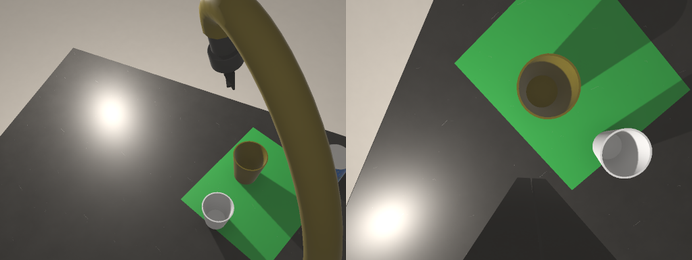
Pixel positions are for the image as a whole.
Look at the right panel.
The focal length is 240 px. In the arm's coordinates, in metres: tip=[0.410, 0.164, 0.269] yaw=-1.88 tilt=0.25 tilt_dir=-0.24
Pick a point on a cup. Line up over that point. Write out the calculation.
Cup: at (548, 86)
Spot straight below the gripper: (521, 127)
Error right in the image ≈ 0.043 m
Error up in the image ≈ 0.075 m
Image right, in the arm's axes = (cos(yaw), sin(yaw)) = (cos(-1.88), sin(-1.88)) = (-0.304, -0.953)
Image up, in the arm's axes = (-sin(yaw), cos(yaw)) = (0.953, -0.304)
Move = error right × image right + error up × image up = 0.043 × (-0.304, -0.953) + 0.075 × (0.953, -0.304) = (0.058, -0.064) m
Goal = tip + move = (0.410, 0.164) + (0.058, -0.064) = (0.468, 0.100) m
Distance to move = √(0.058² + (-0.064)²) = 0.086 m
Already lined up (within 0.02 m)? 0.086 ≥ 0.02, so no
